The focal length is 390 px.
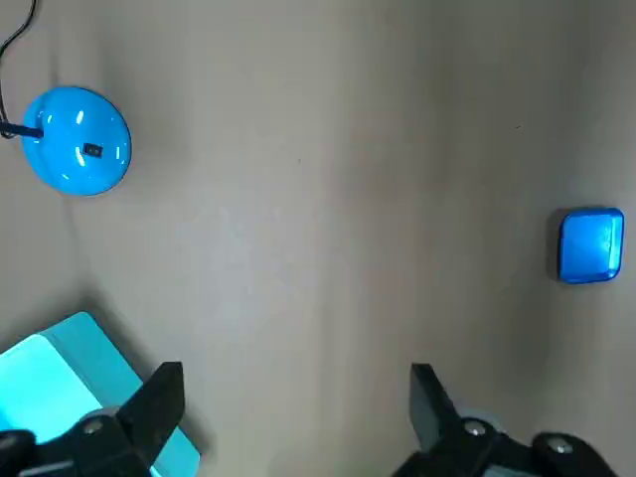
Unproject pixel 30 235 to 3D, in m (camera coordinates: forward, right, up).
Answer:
(0.548, -0.415, 0.013)

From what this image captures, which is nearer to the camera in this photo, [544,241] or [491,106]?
[491,106]

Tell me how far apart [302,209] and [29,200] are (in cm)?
38.5

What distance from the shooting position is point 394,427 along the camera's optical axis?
62.3cm

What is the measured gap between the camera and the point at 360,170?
21.09 inches

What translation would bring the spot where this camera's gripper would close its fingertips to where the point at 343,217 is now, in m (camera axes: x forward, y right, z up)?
(0.393, 0.042, 0.089)

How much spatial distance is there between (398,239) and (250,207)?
217mm

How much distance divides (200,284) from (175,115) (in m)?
0.239

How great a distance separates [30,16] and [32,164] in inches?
7.29

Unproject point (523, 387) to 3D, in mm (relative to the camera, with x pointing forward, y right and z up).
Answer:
(611, 325, -229)

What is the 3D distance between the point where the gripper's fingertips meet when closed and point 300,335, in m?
0.440

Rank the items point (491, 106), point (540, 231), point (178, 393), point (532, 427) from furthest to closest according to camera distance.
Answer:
point (532, 427), point (540, 231), point (491, 106), point (178, 393)

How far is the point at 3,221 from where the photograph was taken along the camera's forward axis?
543 millimetres

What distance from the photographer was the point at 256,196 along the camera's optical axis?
1.775 ft

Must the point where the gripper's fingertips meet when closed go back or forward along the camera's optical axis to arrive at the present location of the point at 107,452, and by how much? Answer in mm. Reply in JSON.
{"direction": "back", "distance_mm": 73}

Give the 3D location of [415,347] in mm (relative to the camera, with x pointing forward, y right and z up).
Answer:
(593, 148, -159)

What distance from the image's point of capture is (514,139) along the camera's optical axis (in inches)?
20.88

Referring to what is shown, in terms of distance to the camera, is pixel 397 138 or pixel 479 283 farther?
pixel 479 283

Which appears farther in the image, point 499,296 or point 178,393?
point 499,296

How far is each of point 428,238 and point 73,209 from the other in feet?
1.669

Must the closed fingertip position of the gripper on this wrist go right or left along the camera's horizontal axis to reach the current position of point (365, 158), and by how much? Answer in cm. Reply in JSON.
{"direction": "right", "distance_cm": 7.1}

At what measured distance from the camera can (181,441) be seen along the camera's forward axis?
596 mm

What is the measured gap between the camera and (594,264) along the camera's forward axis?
0.543 m

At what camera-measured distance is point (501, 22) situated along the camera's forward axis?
1.634 ft

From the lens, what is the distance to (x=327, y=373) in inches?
23.64

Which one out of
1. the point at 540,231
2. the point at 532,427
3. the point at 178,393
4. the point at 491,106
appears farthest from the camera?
the point at 532,427

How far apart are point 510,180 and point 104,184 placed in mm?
562
